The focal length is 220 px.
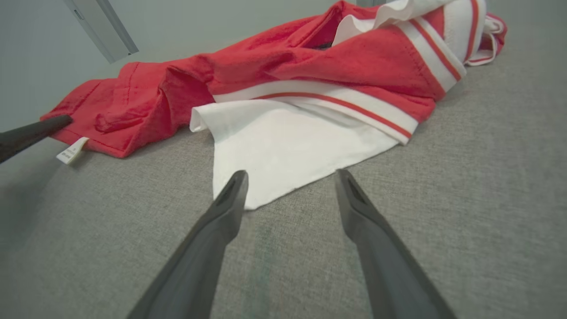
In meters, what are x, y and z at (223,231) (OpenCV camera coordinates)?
(-0.022, 0.027, 0.079)

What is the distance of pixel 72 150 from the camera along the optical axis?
0.674 feet

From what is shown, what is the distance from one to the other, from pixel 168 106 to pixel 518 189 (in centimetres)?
23.6

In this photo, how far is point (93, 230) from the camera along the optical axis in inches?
6.27

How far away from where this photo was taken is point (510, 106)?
146mm

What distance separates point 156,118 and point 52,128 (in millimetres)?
133

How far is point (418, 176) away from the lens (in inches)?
4.95

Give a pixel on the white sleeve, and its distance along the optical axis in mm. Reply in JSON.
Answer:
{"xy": [283, 151], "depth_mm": 156}

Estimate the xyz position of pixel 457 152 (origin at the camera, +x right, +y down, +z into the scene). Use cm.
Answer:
(10.7, -0.4, 13.0)

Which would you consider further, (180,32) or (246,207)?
(180,32)

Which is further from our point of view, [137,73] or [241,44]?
[137,73]

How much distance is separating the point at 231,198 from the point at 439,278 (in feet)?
0.32

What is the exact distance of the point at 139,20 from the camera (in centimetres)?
85.2

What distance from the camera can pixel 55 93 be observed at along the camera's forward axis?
76.2 cm

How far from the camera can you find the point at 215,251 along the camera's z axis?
7.2 cm

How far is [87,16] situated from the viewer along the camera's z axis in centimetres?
80.3

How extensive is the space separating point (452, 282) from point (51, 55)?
3.881ft
